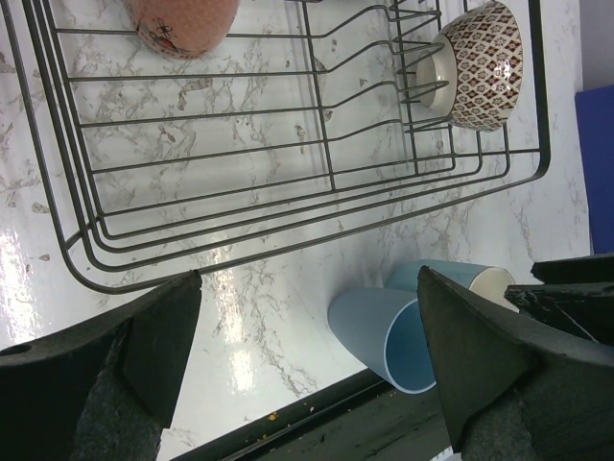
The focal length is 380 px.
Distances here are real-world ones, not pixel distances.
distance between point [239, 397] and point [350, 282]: 15 cm
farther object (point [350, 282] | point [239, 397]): point [350, 282]
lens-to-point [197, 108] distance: 30 cm
